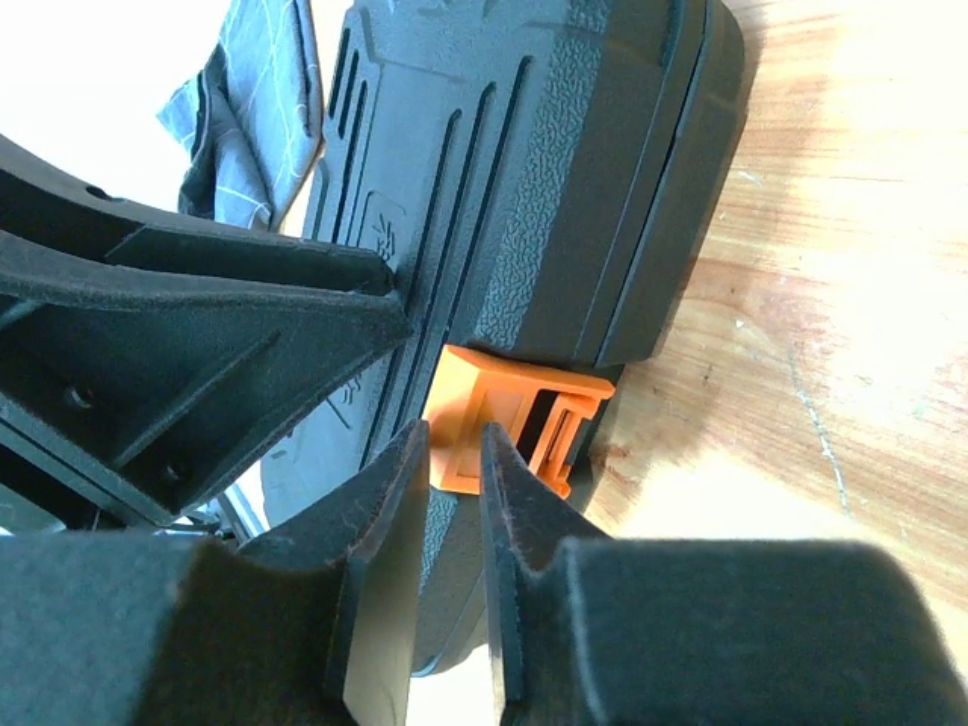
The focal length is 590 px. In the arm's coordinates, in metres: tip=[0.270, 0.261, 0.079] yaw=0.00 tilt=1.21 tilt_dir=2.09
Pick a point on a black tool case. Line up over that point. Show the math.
Black tool case: pixel (530, 155)
Where the gripper would land: (454, 436)
Error right in the image ≈ 0.028 m
Error up in the image ≈ 0.064 m
Image right, in the arm's axes = (cos(yaw), sin(yaw)) = (cos(0.00), sin(0.00)) = (1.000, 0.000)
Image up, in the arm's axes = (-sin(yaw), cos(yaw)) = (0.000, 1.000)
Move = error right × image right + error up × image up = 0.028 × (1.000, 0.000) + 0.064 × (0.000, 1.000) = (0.028, 0.064) m
New position = tip + move = (0.270, 0.261) + (0.028, 0.064) = (0.298, 0.325) m
Distance to move = √(0.028² + 0.064²) = 0.070 m
Lined up already (within 0.02 m)? 0.070 ≥ 0.02, so no
